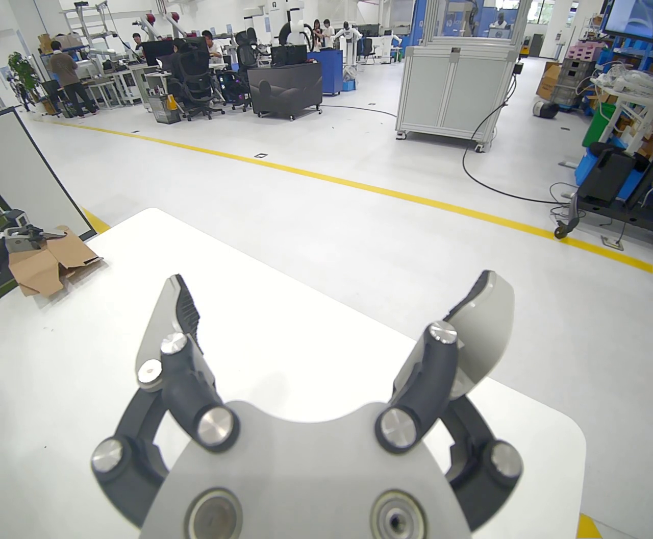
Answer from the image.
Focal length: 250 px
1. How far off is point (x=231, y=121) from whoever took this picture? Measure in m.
3.354 m.
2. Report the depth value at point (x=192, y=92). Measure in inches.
104.0 in.
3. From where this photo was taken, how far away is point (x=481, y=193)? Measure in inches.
72.5 in.
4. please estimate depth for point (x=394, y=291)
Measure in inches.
47.4 in.
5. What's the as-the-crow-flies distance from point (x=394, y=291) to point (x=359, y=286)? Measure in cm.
17.2 cm.
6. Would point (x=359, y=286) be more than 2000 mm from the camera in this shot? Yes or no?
No.
